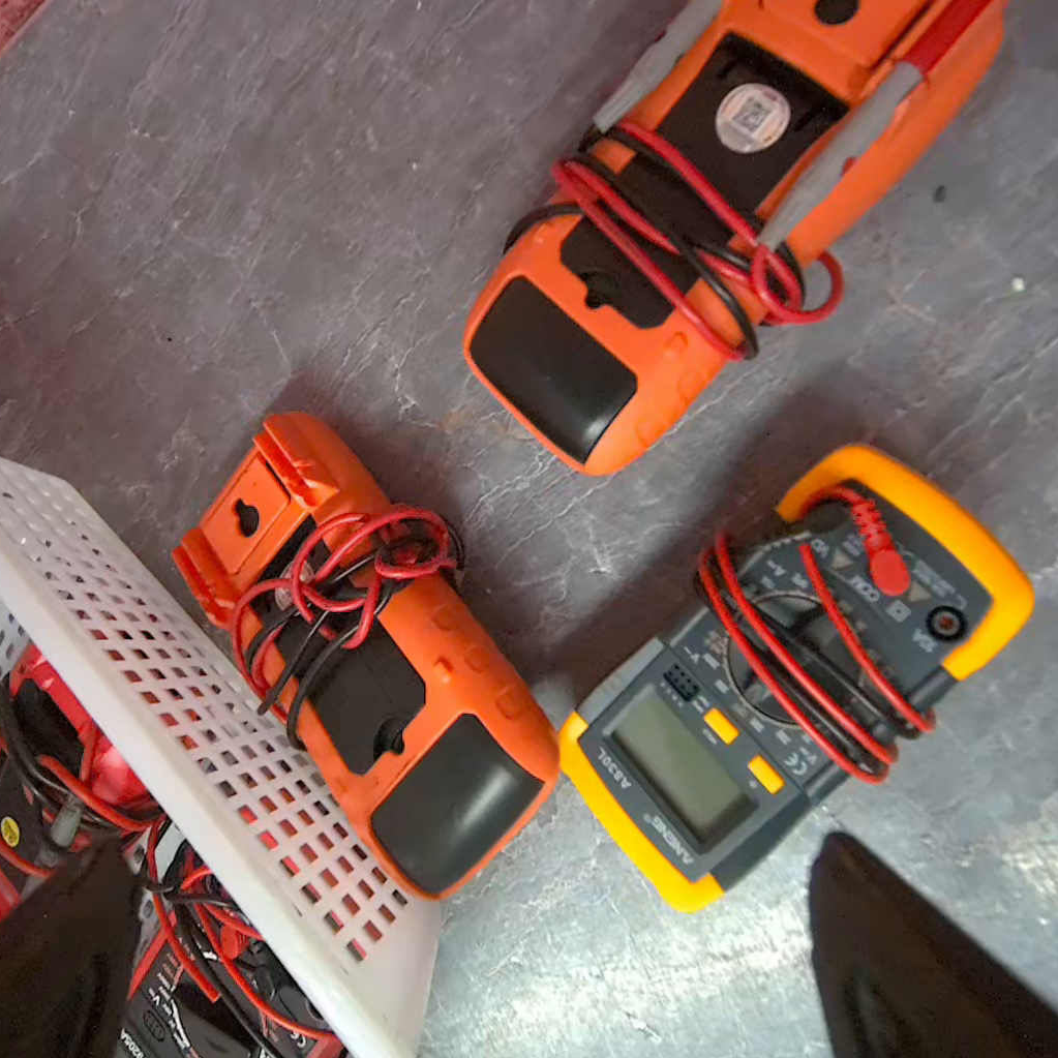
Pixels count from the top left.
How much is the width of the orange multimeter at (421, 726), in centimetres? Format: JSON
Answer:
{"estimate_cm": 7.5}
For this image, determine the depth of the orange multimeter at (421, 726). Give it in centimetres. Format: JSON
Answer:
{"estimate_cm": 23.0}
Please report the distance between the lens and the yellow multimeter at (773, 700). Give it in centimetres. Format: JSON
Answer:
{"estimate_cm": 20.6}
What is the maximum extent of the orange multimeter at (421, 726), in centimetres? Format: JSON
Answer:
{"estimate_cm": 16.4}
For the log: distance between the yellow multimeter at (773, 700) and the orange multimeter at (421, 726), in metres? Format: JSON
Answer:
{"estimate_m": 0.109}
